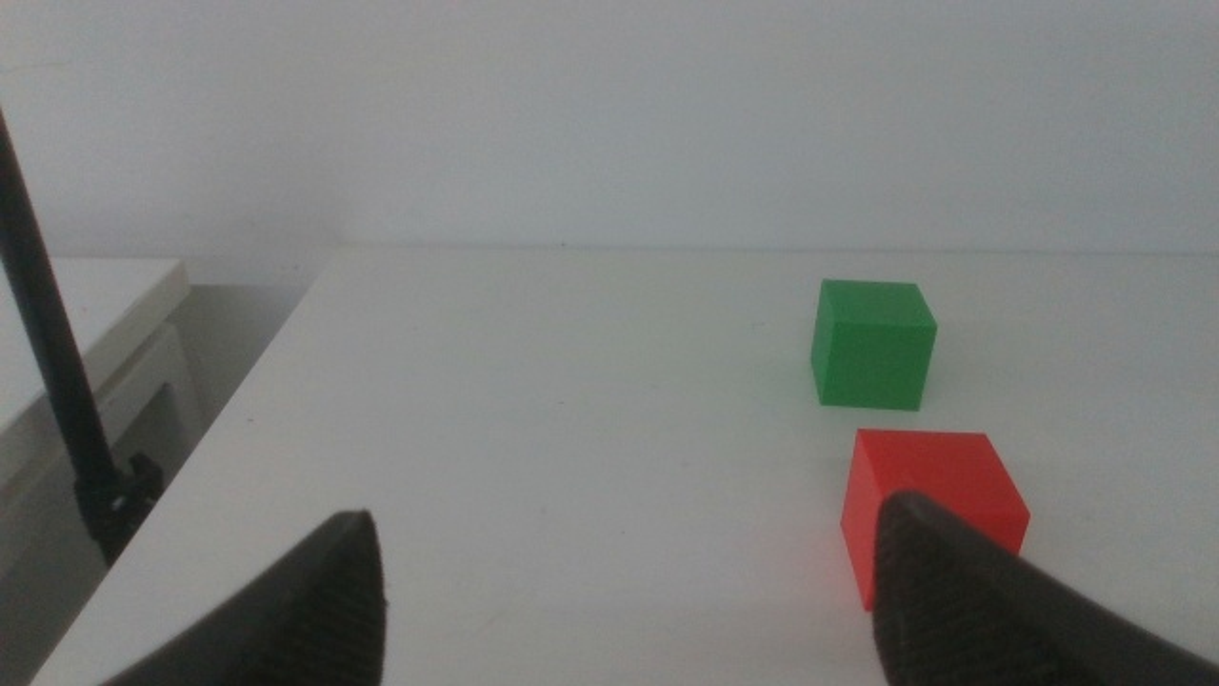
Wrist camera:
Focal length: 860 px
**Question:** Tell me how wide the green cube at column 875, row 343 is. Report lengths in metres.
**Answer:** 0.06 m

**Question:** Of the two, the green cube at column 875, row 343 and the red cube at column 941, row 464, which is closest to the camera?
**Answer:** the red cube

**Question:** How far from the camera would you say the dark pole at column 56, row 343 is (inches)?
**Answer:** 17 in

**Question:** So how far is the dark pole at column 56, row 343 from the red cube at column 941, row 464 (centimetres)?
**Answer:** 41 cm

